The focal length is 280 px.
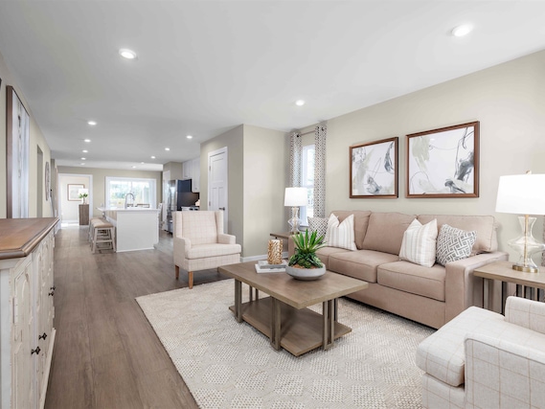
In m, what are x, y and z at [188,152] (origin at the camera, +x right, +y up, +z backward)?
(-2.38, 1.47, -7.95)

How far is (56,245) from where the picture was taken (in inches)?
266

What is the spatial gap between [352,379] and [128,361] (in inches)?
60.8

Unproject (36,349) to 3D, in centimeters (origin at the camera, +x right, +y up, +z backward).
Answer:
(-111, -68, -135)

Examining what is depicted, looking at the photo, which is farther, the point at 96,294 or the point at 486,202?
the point at 96,294

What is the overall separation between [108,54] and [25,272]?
2.29 metres

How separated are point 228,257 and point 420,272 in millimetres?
2474

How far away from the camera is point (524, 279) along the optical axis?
6.10 ft

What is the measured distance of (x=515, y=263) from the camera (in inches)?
84.6

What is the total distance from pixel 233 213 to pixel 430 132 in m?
3.47

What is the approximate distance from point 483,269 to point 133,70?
373cm

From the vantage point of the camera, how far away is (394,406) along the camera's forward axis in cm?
150

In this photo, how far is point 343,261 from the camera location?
119 inches

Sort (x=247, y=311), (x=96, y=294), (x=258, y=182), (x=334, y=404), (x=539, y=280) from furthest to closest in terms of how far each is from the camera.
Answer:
(x=258, y=182) > (x=96, y=294) > (x=247, y=311) > (x=539, y=280) > (x=334, y=404)

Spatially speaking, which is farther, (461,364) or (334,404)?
(334,404)

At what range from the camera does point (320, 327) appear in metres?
2.22

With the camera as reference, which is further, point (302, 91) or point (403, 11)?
point (302, 91)

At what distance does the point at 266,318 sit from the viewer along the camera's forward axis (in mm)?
2407

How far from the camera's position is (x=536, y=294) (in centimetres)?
194

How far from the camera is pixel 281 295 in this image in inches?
75.1

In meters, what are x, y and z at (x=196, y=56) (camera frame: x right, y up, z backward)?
(-0.71, 1.39, -2.64)

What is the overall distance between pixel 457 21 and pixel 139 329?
3.58 meters

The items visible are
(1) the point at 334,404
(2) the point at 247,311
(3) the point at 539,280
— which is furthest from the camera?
(2) the point at 247,311
